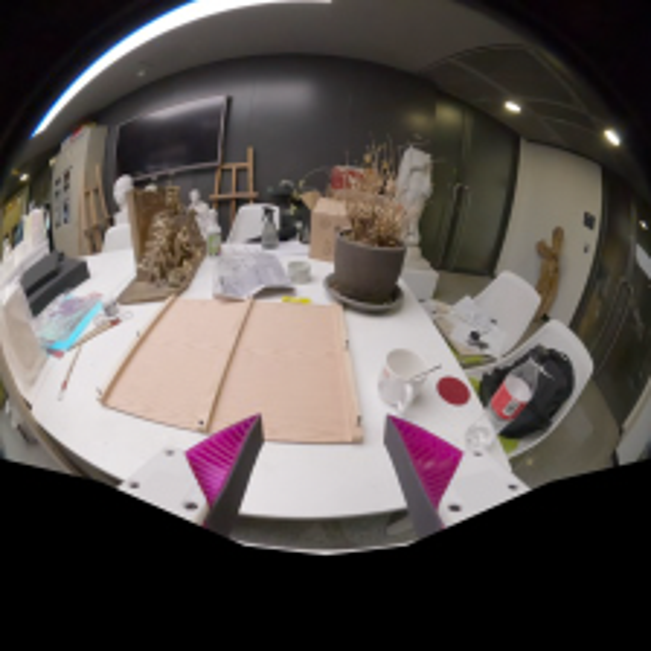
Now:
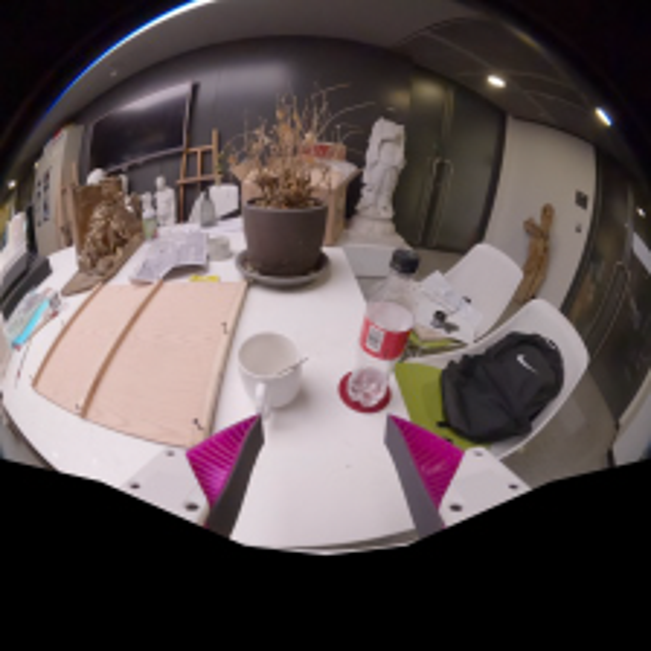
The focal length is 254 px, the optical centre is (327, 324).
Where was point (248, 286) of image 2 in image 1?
[343, 309]
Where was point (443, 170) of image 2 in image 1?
[462, 194]
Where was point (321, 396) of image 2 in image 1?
[430, 400]
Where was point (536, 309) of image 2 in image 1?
[552, 329]
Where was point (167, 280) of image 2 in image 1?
[257, 299]
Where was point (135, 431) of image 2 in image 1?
[287, 437]
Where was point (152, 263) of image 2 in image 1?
[229, 280]
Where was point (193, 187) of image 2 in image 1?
[227, 203]
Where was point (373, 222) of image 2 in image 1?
hidden
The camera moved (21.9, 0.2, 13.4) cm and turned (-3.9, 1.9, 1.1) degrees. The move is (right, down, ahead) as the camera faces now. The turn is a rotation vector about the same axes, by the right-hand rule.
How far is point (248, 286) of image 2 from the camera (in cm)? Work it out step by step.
Match in image 1: (343, 309)
Lens distortion: small
With the camera's turn undone = (343, 309) rotated by (3.9, -1.9, -1.1) degrees = (334, 291)
Disparity in x = 334 - 248 = 86 px
Pixels from centre = 334 - 327 = 7 px
Depth = (focal length * move right - pixels from centre * move ahead) / disparity = (254 * 21.9 - 7 * 13.4) / 86 = (5562.6 - 93.8) / 86 = 5468.8 / 86 = 63.6 cm
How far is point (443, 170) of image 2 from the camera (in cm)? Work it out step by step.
Match in image 1: (462, 194)
Lens distortion: too large to triangulate
Estimated depth: about 254.7 cm
